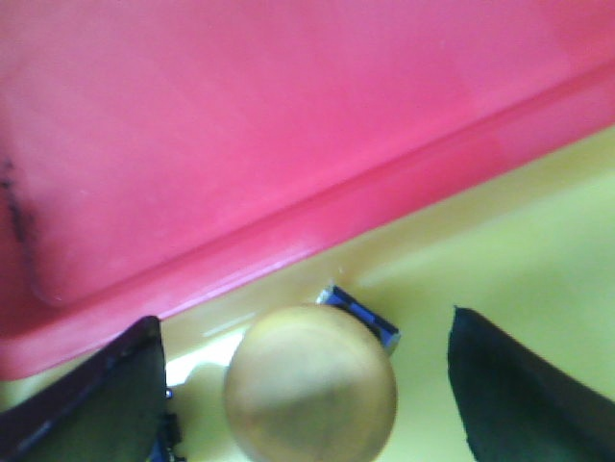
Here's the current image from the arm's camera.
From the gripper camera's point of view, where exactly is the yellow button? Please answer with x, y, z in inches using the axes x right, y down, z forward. (0.1, 1.3, 4.0)
